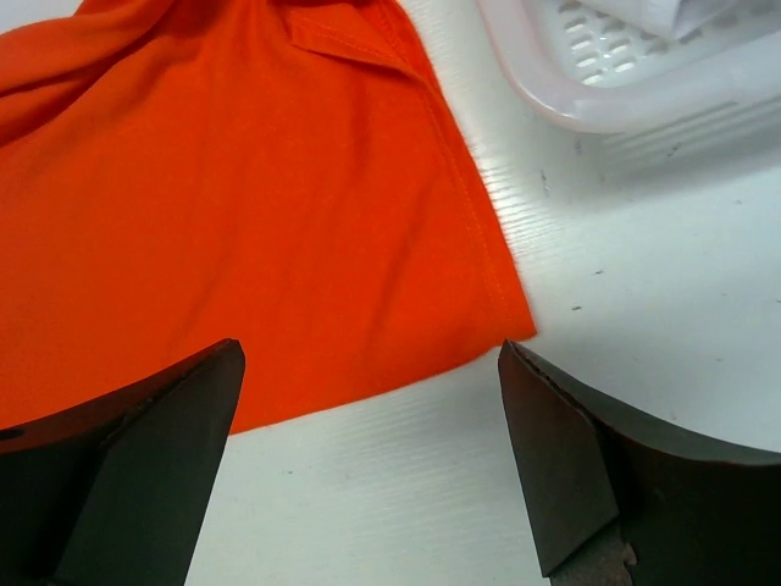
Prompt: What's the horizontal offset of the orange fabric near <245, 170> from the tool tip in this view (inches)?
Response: left: 3.3 inches

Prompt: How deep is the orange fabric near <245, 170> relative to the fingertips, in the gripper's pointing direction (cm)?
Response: around 16.2 centimetres

